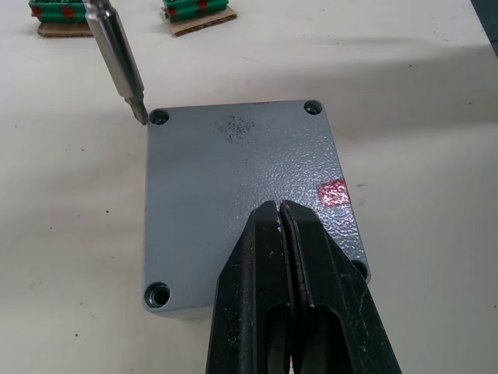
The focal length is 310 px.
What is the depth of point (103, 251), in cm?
14.6
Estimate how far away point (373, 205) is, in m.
0.16
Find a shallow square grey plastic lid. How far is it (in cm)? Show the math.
Location: (220, 160)
Edges: (146, 216), (342, 175)
Size in pixels = √((342 − 146)² + (216 − 175)²) = 200 px
True size ≈ 7.0 cm
Distance from the camera = focal length × true size / size in pixels = 310 × 7.0 / 200 = 10.8 cm
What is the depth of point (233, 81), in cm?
20.0
